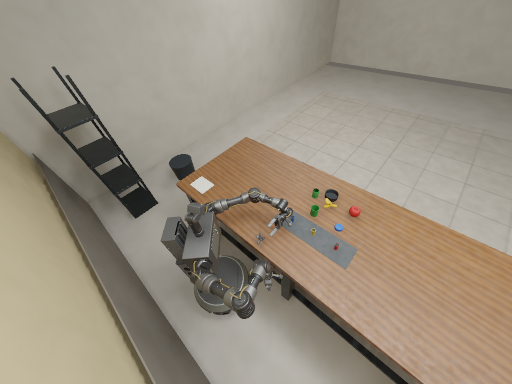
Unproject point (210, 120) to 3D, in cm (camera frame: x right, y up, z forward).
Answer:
(-94.4, 148.3, 425.1)

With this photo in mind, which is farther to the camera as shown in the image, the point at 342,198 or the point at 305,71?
the point at 305,71

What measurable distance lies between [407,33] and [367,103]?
236.5cm

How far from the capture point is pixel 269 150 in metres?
2.467

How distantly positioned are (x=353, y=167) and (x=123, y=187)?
334.9 cm

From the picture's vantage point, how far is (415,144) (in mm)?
3518

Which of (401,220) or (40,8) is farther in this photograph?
(40,8)

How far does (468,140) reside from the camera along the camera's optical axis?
3.467 m

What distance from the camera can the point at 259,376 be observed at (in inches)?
67.51

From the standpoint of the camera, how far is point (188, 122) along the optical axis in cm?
389.8

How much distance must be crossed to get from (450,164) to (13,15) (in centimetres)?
559.3

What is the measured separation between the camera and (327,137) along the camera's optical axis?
3.878 m

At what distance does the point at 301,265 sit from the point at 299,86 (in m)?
5.383

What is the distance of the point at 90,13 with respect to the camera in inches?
92.30

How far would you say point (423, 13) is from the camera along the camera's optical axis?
185.89 inches

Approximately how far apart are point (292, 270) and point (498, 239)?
2587mm

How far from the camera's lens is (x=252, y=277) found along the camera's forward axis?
1.124 metres

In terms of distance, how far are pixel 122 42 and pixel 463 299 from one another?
423.4cm

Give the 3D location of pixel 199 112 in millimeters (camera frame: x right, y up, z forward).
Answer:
(-1096, 1542, 3974)

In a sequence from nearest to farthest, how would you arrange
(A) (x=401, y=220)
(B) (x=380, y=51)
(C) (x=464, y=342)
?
(C) (x=464, y=342)
(A) (x=401, y=220)
(B) (x=380, y=51)

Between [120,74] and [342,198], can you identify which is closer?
[342,198]

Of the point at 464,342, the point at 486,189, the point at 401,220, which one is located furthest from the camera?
the point at 486,189

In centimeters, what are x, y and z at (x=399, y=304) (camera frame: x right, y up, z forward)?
(90.1, -70.6, 128.7)
